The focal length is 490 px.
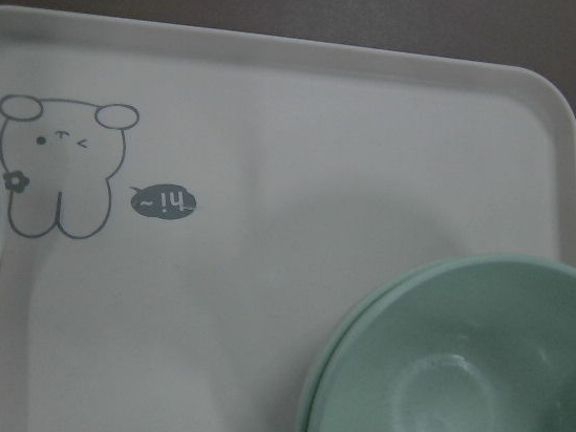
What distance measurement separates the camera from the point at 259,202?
22.7cm

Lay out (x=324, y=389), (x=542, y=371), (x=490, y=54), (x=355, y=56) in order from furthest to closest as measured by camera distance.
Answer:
(x=490, y=54) > (x=355, y=56) > (x=542, y=371) > (x=324, y=389)

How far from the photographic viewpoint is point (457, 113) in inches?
9.92

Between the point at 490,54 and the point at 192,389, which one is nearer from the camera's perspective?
the point at 192,389

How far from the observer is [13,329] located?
20.0 cm

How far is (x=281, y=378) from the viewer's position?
0.218 m

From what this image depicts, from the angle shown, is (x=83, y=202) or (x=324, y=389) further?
(x=83, y=202)

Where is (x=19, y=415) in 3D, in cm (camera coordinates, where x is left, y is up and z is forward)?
(10.9, -8.1, 19.6)

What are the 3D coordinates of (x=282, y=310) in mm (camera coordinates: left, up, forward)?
(2, -43, 222)

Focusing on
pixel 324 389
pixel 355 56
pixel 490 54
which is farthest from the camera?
pixel 490 54

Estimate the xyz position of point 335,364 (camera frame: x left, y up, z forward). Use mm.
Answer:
(-17, -54, 179)

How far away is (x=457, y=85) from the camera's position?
9.96 inches

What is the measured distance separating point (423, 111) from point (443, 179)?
0.118 ft

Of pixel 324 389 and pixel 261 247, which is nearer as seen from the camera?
pixel 324 389

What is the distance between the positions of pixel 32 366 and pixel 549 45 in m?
0.302

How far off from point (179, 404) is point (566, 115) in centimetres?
23.5

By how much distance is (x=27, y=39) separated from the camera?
0.215m

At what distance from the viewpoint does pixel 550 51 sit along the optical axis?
26.9 cm

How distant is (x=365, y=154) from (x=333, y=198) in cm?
2.8

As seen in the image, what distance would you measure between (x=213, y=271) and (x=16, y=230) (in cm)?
8.5

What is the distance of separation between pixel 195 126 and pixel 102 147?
0.140 feet

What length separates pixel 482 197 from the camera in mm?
248

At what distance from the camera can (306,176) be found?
23.3 cm
